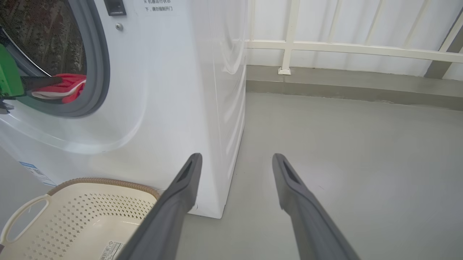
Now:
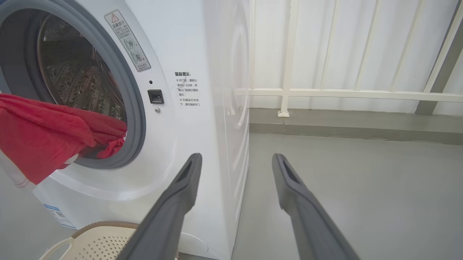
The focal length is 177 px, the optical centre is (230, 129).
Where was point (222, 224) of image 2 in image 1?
[211, 181]
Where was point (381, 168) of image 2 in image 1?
[383, 130]
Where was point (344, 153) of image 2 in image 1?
[346, 114]
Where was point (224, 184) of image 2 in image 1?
[213, 134]
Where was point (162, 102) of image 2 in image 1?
[123, 13]
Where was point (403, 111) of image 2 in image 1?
[412, 73]
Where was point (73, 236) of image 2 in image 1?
[50, 193]
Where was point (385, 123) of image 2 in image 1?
[393, 84]
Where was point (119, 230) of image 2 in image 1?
[102, 188]
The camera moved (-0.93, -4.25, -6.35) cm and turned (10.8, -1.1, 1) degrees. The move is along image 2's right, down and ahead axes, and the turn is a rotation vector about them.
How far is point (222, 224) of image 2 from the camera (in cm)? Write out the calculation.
In image 1: (211, 181)
Lens distortion: small
Without the rotation = (211, 181) rotated by (-10.8, 1.1, -1) degrees = (214, 220)
Parallax in x = 214 - 222 = -8 px, too small to triangulate
Depth by eye ~ 35.5 cm
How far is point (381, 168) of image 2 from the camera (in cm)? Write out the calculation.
In image 1: (383, 130)
Lens distortion: too large to triangulate
Depth by eye ~ 72.2 cm
